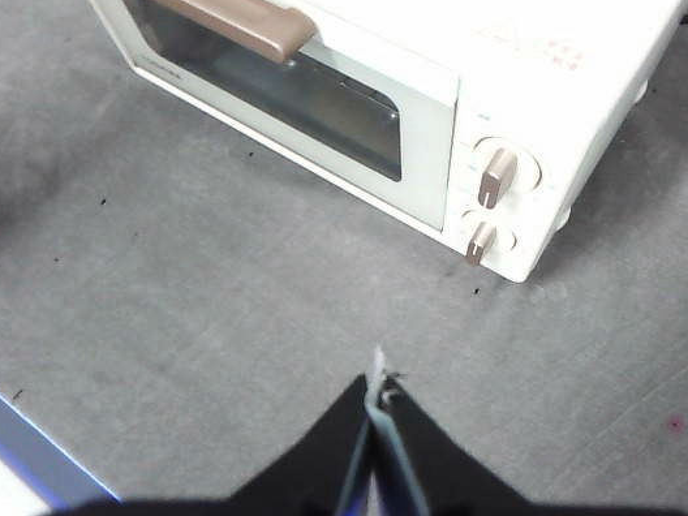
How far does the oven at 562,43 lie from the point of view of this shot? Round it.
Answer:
Close to 10 in.
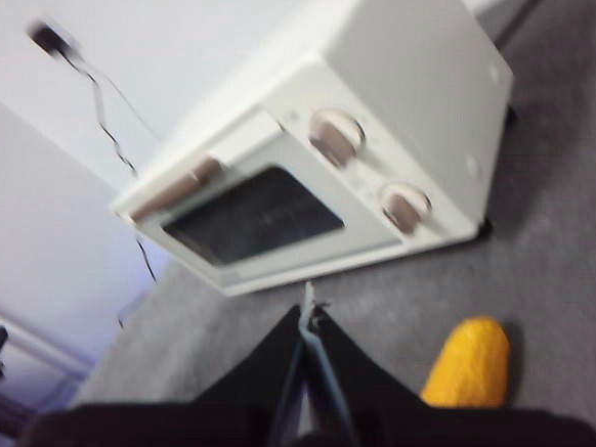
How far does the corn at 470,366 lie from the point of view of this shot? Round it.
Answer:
Close to 11 in.
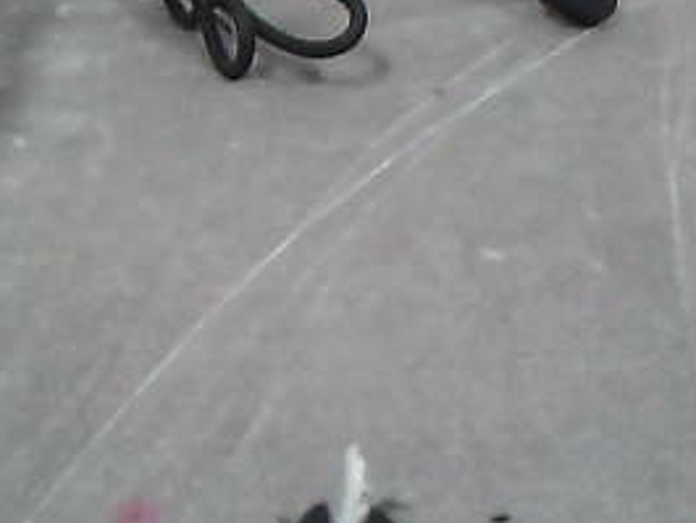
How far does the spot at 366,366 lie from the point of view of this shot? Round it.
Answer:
Close to 13 in.
